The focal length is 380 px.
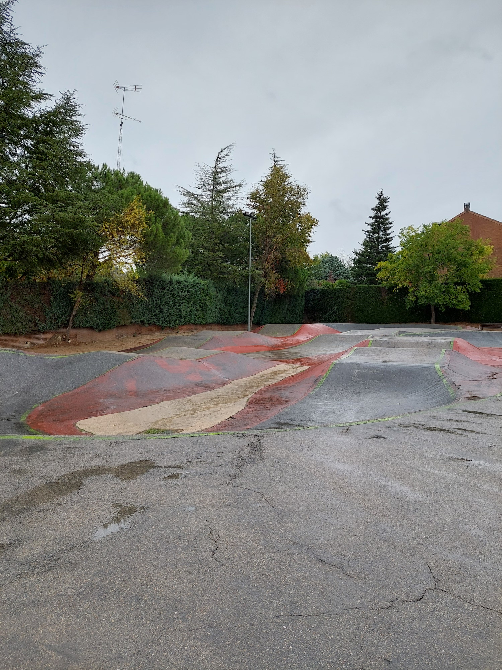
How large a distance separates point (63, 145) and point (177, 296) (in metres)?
8.57

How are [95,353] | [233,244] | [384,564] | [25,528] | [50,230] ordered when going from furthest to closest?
[233,244], [50,230], [95,353], [25,528], [384,564]

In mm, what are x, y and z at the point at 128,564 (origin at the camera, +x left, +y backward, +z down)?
(666, -2082, 1242)

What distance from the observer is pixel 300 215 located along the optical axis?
1003 inches

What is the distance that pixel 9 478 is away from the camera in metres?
3.31

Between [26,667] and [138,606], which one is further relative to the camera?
[138,606]

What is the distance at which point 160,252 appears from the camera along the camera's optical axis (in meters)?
17.4

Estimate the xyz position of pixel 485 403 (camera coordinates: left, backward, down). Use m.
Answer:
(-3.93, -6.45, 1.14)

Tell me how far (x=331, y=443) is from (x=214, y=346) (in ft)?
36.4

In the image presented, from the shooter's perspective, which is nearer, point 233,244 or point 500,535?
point 500,535

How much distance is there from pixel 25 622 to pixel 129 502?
1176 millimetres

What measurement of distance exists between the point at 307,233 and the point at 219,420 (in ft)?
71.0

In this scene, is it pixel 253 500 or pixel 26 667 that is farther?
pixel 253 500

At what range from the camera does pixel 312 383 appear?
7.95 meters

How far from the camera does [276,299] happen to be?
94.5 ft

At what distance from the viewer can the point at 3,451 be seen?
4.15 m

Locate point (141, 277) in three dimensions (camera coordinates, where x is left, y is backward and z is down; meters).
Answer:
(5.08, -17.84, -2.65)

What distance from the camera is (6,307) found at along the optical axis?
13266 millimetres

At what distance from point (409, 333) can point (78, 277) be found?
553 inches

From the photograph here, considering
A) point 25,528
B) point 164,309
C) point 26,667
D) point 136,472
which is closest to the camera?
point 26,667

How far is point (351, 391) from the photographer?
290 inches

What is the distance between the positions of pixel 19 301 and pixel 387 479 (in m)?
14.2

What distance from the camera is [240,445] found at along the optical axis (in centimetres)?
438
